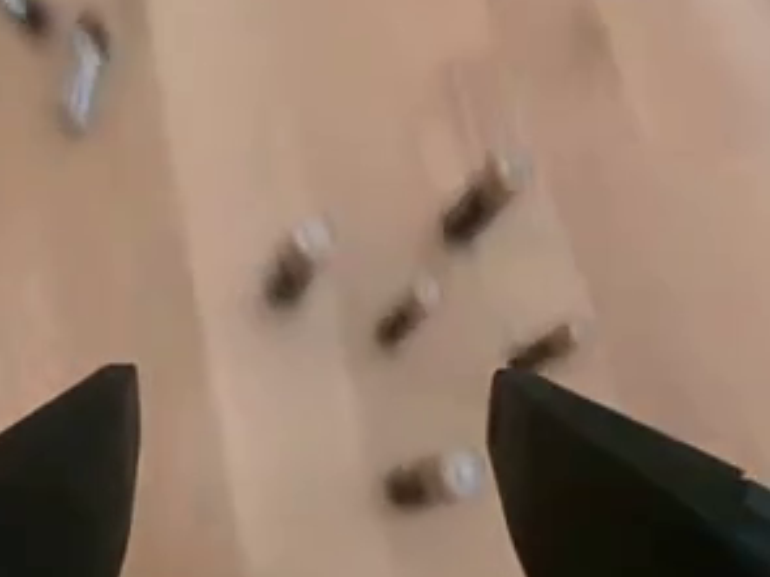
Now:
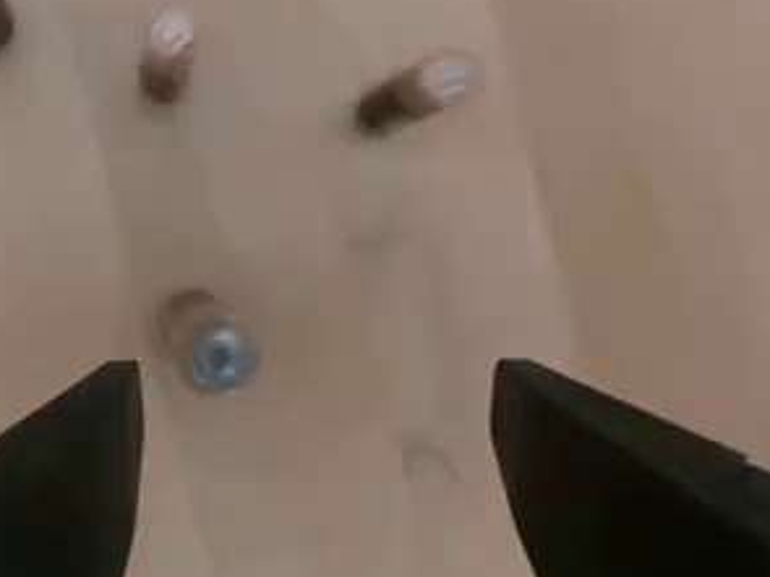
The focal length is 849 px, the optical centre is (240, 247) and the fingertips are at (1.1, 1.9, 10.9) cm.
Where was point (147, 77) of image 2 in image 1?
[386, 325]
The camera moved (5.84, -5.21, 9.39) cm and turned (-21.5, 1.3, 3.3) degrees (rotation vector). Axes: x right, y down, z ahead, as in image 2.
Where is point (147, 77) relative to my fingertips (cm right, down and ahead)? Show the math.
Match in image 1: (386, 325)
Lens distortion: small
With the camera's turn undone = (386, 325) rotated by (21.5, -1.3, -3.3) degrees = (366, -9)
Shift in x = 366 - 147 = 219 px
Pixels from centre = 366 - 240 = 126 px
Depth = (focal length × move right - pixels from centre × move ahead) / shift = (849 × 5.84 - 126 × 9.39) / 219 = (4958.16 - 1183.14) / 219 = 3775.02 / 219 = 17.2 cm
Right of the camera = (x - centre x) × depth / focal length = (147 - 240) × 17.2 / 849 = -1.9 cm
Down from the camera = (y - centre y) × depth / focal length = (77 - 247) × 17.2 / 849 = -3.4 cm
Offset = (right, down, depth) - fingertips = (-1.9, -3.4, 17.2) - (1.1, 1.9, 10.9) = (-3.0, -5.3, 6.3) cm
If I closed now, would that point be between the fingertips? no
